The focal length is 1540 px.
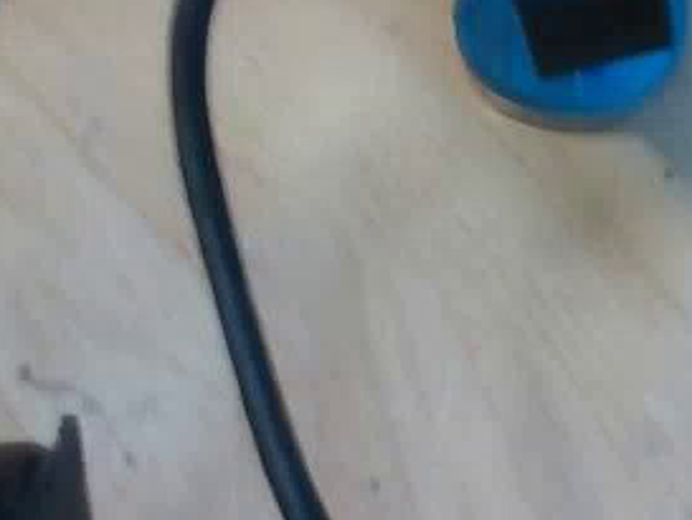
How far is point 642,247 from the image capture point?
30.7 centimetres

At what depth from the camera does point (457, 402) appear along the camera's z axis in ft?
0.971

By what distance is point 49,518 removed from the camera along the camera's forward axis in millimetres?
99

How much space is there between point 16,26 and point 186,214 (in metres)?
0.069

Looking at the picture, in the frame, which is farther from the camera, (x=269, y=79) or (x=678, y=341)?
(x=269, y=79)

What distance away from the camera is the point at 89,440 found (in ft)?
0.998

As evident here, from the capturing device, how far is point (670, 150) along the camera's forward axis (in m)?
0.318

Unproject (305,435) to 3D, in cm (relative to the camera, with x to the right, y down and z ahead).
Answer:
(-0.7, 3.3, 29.7)

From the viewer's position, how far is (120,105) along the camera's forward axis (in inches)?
13.66

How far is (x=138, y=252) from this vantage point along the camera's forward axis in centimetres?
32.6

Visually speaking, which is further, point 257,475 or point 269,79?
point 269,79

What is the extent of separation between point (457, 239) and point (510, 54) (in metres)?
0.042

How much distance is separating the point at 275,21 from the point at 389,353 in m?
0.091

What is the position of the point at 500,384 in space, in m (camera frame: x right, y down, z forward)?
(0.029, 0.024, 0.297)

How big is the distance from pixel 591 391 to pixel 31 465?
0.671 ft

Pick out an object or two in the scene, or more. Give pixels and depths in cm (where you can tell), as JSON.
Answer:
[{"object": "tamper", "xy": [574, 72]}, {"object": "tabletop", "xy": [551, 331], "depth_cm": 30.1}]

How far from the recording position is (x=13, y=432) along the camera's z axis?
0.308 meters
